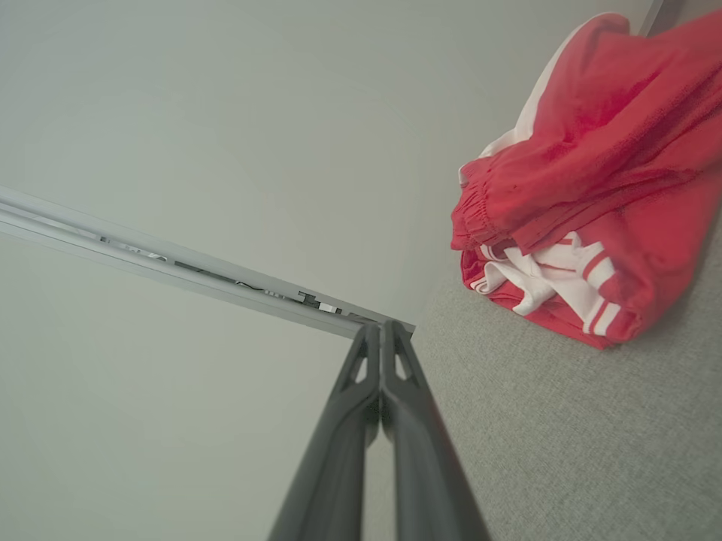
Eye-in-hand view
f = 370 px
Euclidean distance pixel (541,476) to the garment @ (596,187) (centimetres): 17.5
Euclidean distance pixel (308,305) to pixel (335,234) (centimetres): 15.5
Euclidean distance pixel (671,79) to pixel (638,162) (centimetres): 4.2
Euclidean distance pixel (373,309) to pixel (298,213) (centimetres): 24.1
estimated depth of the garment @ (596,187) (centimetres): 21.6
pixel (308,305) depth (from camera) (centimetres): 76.3
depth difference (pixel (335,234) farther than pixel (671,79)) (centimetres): 54.6
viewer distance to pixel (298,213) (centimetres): 72.1
